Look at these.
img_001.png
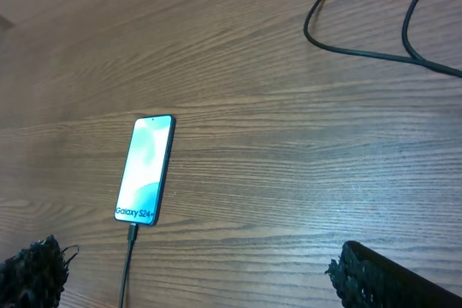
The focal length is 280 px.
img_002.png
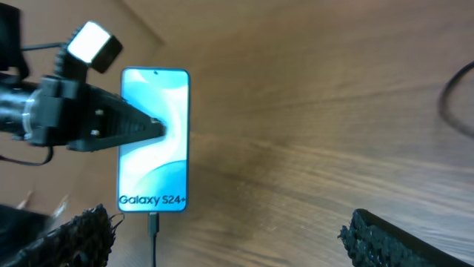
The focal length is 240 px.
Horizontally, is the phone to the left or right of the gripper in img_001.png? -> Left.
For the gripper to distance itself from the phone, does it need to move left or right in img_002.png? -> Right.
